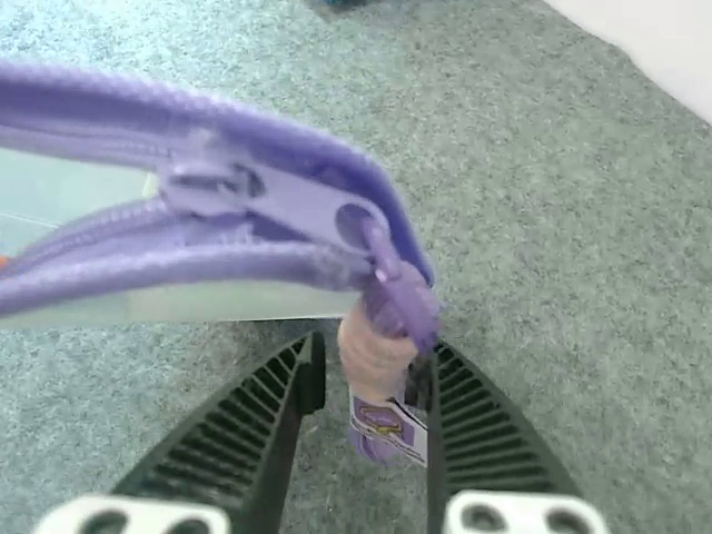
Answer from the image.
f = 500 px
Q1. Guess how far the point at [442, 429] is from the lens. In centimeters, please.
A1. Approx. 9.7 cm.

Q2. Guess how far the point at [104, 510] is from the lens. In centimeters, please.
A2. Approx. 7.1 cm.

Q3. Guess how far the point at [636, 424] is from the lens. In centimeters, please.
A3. Approx. 26.0 cm.

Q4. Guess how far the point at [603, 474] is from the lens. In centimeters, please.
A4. Approx. 24.8 cm.

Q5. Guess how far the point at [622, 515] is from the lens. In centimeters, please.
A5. Approx. 23.9 cm.

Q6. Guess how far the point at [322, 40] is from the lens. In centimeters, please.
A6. Approx. 37.9 cm.

